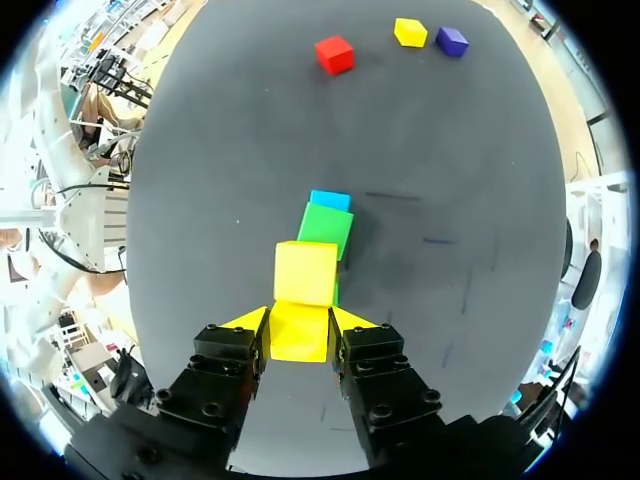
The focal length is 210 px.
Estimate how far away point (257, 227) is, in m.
0.200
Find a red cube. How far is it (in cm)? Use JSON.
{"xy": [334, 52], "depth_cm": 14.9}
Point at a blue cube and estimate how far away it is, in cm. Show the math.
Location: (336, 200)
Edge pixels: (310, 195), (349, 203)
Size in pixels = √((349 − 310)² + (203 − 195)²) = 40 px
Actual size ≈ 3.0 cm
Distance = focal length × actual size / size in pixels = 210 × 3.0 / 40 = 15.8 cm
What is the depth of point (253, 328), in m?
0.077
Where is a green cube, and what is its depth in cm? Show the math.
Location: (325, 224)
Edge pixels: (301, 224), (347, 237)
Size in pixels = √((347 − 301)² + (237 − 224)²) = 48 px
Actual size ≈ 2.9 cm
Distance = focal length × actual size / size in pixels = 210 × 2.9 / 48 = 12.7 cm
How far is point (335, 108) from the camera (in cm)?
18.1
